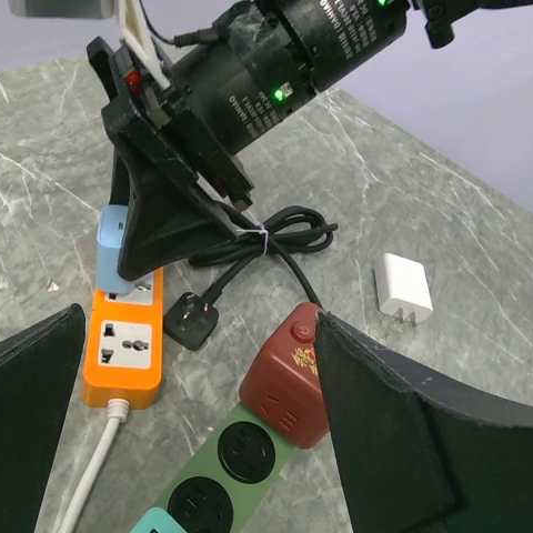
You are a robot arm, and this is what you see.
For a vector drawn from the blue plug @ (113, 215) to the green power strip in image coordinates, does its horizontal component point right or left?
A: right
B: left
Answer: A
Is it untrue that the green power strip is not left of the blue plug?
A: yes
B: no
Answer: B
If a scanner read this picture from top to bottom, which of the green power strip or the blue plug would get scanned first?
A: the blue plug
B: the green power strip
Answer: A
